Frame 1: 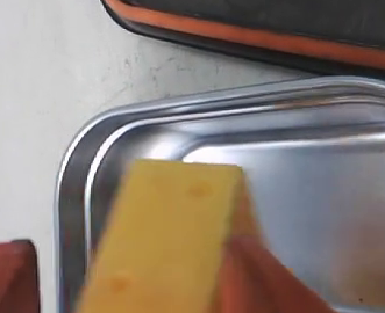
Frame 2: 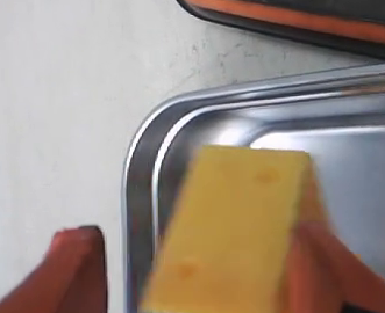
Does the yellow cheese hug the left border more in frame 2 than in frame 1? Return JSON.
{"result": "no"}

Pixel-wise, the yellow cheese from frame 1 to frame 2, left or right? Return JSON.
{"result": "right"}

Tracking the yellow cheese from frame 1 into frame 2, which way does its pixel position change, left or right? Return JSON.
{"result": "right"}

